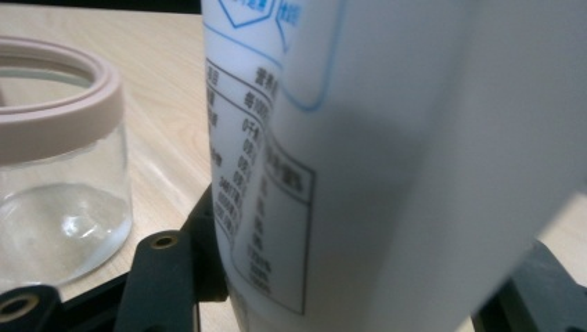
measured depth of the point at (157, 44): 41.7 cm.
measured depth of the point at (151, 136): 25.9 cm.
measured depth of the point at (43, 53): 13.3 cm.
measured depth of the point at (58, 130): 10.1 cm.
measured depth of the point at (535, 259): 6.8 cm.
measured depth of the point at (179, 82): 34.8 cm.
